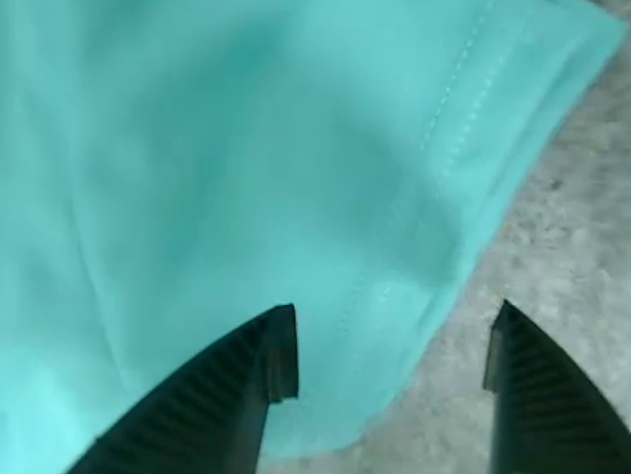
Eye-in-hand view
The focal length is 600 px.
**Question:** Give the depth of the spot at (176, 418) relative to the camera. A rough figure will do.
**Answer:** 0.10 m

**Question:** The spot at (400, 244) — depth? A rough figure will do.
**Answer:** 0.14 m

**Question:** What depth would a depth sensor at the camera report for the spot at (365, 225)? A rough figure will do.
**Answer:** 0.14 m

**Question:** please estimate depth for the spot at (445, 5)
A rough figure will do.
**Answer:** 0.12 m

